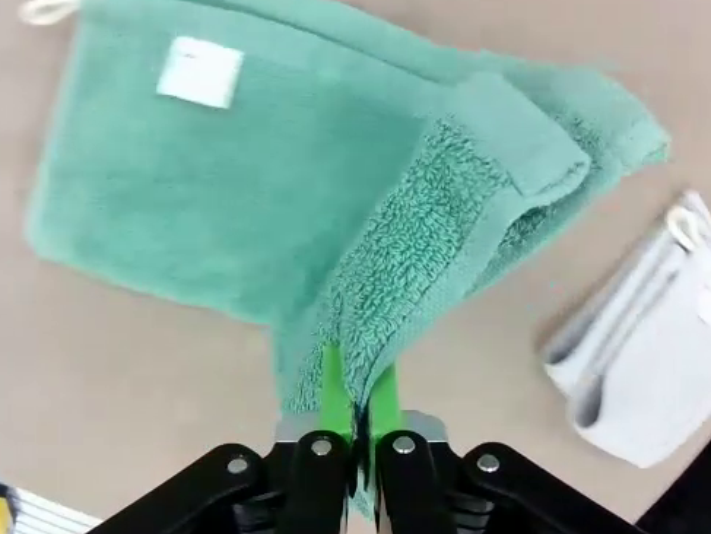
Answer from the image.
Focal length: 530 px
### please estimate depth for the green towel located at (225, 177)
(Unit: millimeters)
272 mm

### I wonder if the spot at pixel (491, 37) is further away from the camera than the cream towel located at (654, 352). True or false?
False

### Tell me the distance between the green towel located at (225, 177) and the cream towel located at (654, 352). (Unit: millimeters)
331 mm

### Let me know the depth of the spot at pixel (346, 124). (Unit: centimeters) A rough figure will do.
27 cm

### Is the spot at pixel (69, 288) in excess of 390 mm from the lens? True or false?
False

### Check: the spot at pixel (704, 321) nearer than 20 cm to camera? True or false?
False

